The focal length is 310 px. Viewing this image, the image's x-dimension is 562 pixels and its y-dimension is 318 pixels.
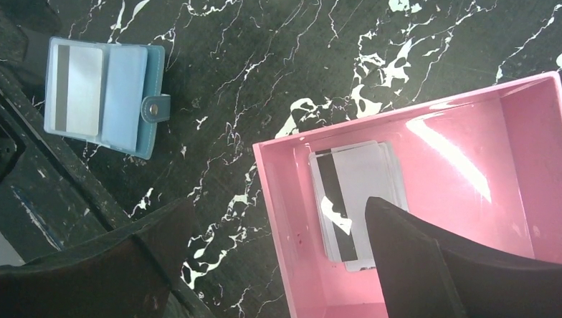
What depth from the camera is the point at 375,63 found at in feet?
0.809

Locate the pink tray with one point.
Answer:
(279, 203)

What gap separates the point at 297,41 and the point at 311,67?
2.5cm

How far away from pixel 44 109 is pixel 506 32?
451mm

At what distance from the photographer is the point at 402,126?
0.793 ft

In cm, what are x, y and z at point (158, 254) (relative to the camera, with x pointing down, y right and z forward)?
(3.2, -4.1, 10.4)

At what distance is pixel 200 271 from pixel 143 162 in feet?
0.403

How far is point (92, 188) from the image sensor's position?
1.126 ft

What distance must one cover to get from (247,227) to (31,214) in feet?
0.909

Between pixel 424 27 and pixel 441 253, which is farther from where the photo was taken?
pixel 424 27

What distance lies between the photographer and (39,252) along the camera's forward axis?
36.5cm

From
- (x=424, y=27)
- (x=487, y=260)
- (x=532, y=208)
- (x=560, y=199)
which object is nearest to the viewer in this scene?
(x=487, y=260)

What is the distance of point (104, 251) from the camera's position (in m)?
0.082

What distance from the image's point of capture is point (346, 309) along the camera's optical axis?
255 mm

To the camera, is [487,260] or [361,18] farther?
[361,18]

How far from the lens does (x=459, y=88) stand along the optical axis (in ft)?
0.755

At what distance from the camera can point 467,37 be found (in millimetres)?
227

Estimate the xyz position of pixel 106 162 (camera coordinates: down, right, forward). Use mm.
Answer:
(4, -186, 330)

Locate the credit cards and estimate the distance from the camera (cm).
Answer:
[355,198], 24.0 cm
